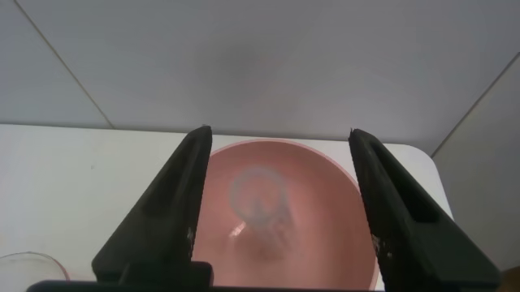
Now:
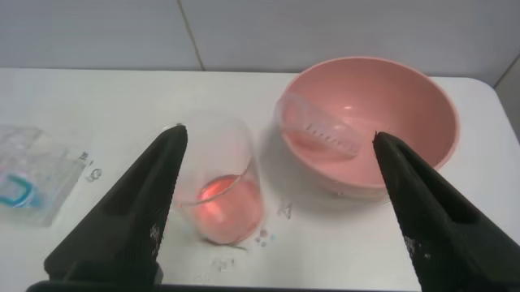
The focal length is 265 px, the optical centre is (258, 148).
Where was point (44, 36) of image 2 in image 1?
out of view
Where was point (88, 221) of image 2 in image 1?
on the gripper
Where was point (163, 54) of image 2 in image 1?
[58, 110]
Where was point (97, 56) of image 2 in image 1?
out of view
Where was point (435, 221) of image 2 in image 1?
on the gripper
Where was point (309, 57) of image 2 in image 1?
[229, 118]
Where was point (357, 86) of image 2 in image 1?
[272, 170]
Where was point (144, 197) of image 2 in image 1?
on the gripper
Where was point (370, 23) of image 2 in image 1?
[291, 88]
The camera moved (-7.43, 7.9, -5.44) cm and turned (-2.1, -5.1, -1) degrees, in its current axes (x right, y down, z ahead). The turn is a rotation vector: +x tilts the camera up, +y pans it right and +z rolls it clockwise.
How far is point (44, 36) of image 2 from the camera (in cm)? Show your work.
Match in image 1: out of view, so can't triangulate
Depth ≈ 40.7 cm
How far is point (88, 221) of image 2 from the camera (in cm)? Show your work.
Match in image 1: it moves with the camera, so can't triangulate
Depth ≈ 7.4 cm
